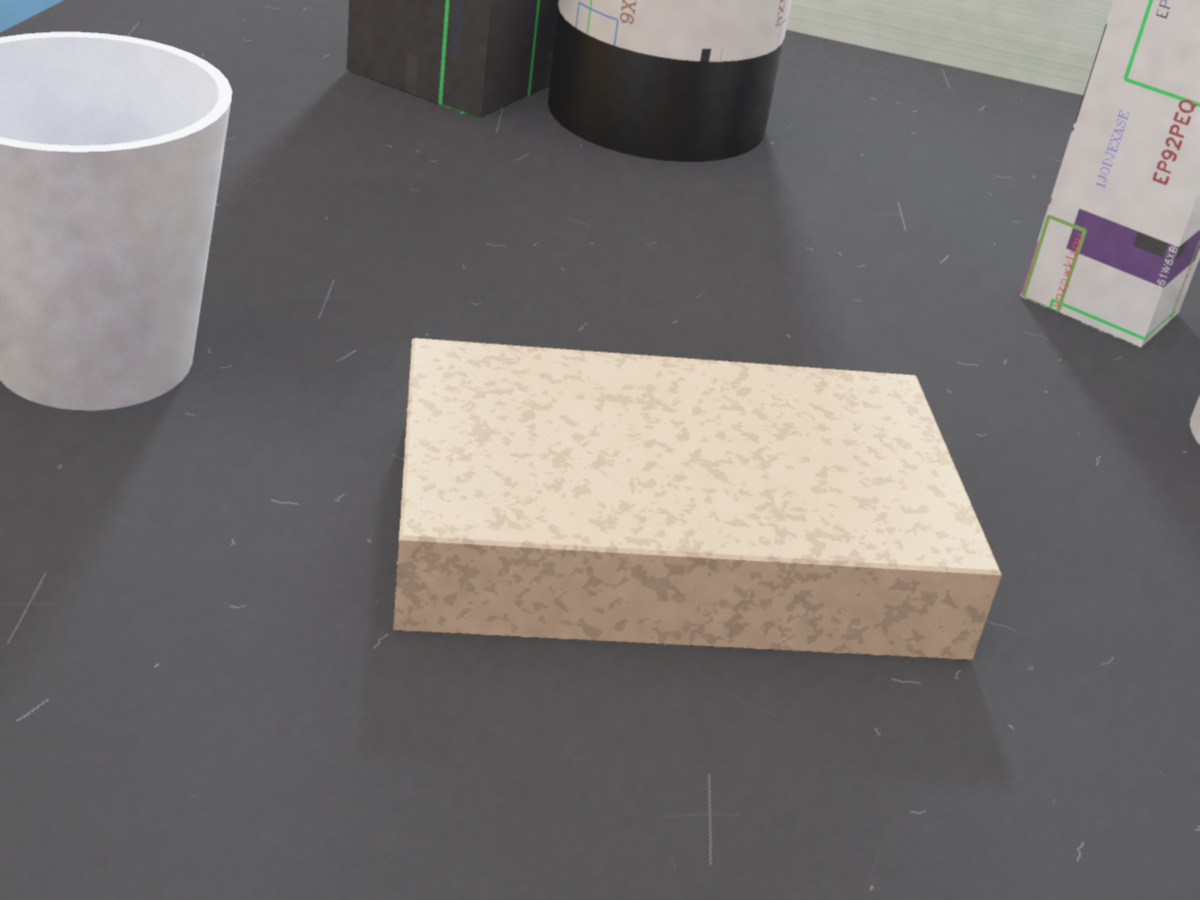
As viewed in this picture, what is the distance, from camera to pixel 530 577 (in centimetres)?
35.2

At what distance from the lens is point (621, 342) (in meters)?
0.479

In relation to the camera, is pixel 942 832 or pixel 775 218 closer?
pixel 942 832

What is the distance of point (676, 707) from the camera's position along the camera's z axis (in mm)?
350

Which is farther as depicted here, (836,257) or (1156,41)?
(836,257)

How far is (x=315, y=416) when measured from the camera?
425mm

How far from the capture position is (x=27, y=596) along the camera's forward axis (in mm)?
353

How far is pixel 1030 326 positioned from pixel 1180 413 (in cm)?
5.9

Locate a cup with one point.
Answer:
(104, 214)

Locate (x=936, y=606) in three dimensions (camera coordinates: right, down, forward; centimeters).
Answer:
(7.8, 3.6, 36.4)

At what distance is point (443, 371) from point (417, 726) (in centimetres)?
10.3

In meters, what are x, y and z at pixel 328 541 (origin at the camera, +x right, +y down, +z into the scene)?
(-0.066, 0.022, 0.382)

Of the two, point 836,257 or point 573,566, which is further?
point 836,257

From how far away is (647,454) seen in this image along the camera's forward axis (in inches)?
15.00

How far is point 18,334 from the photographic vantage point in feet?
1.311

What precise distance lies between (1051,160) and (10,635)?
463mm

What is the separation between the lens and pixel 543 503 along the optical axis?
0.359 m

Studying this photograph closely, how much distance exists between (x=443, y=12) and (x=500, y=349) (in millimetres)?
227
